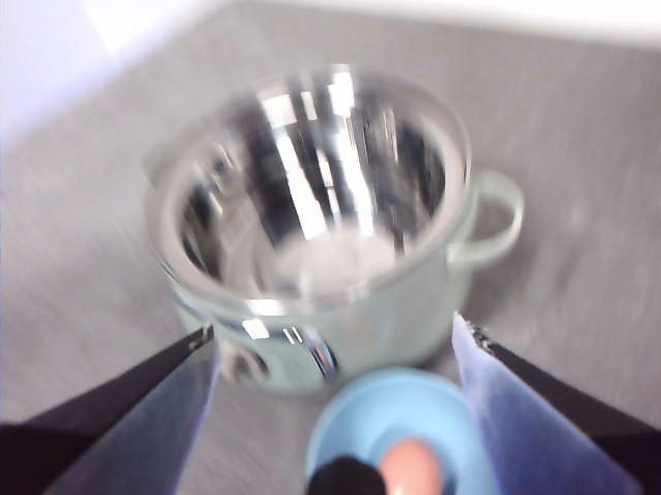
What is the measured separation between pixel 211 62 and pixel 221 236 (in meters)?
0.519

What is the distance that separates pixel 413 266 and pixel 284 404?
0.177m

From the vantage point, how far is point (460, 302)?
0.364 meters

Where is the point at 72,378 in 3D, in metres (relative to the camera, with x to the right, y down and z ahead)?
(-0.238, 0.121, 0.438)

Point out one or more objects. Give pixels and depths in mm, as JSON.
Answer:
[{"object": "egg", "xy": [413, 467], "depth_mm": 299}]

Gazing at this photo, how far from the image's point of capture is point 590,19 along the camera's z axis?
641 mm

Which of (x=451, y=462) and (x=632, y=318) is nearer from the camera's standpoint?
(x=451, y=462)

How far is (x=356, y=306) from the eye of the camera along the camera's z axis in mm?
279

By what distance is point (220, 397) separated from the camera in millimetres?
397

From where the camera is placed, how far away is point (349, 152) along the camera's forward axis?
0.408 m

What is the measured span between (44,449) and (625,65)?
716mm

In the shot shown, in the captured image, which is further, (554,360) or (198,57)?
(198,57)

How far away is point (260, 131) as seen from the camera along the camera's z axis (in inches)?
15.61

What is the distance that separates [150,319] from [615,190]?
479mm

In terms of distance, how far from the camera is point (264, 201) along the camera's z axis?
1.375 ft

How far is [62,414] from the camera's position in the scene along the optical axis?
0.268 ft

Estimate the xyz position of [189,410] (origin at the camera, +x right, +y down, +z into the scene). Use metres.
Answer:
(-0.033, 0.038, 0.110)

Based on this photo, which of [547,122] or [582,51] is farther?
[582,51]
